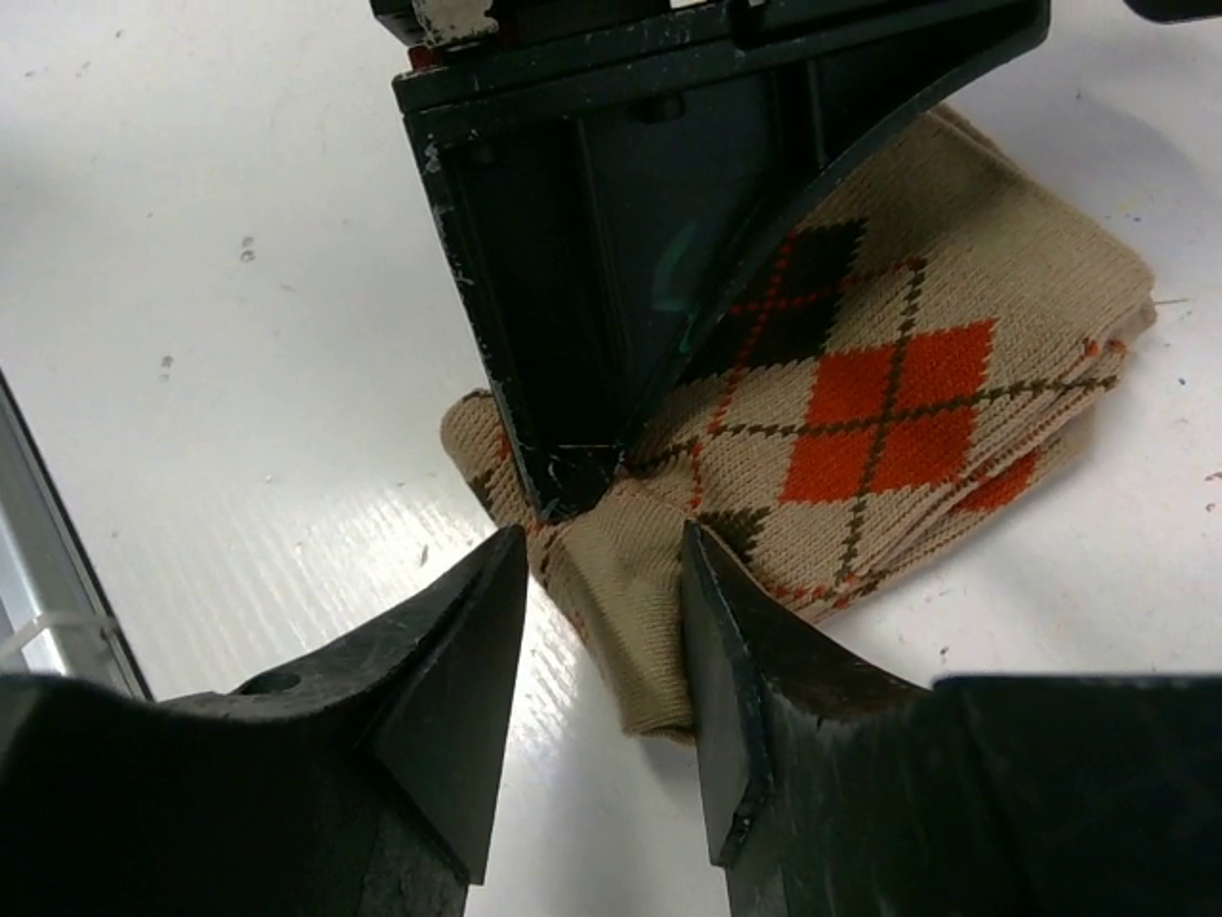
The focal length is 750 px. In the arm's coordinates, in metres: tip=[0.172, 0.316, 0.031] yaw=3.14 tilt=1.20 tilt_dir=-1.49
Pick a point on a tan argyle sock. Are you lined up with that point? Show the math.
Tan argyle sock: pixel (905, 371)
Going straight down, the gripper lands at: (605, 552)
Offset right in the image ≈ 0.063 m
Offset up in the image ≈ 0.037 m
Image right, in the arm's axes = (cos(yaw), sin(yaw)) = (cos(3.14), sin(3.14)) = (-1.000, 0.002)
Image up, in the arm's axes = (-sin(yaw), cos(yaw)) = (-0.002, -1.000)
Move = offset right × image right + offset up × image up = 0.063 × (-1.000, 0.002) + 0.037 × (-0.002, -1.000) = (-0.063, -0.037) m
Goal = tip + move = (0.172, 0.316) + (-0.063, -0.037) = (0.109, 0.279) m
Length of the move = √((-0.063)² + (-0.037)²) = 0.073 m
Lined up (within 0.02 m)? 0.073 ≥ 0.02, so no
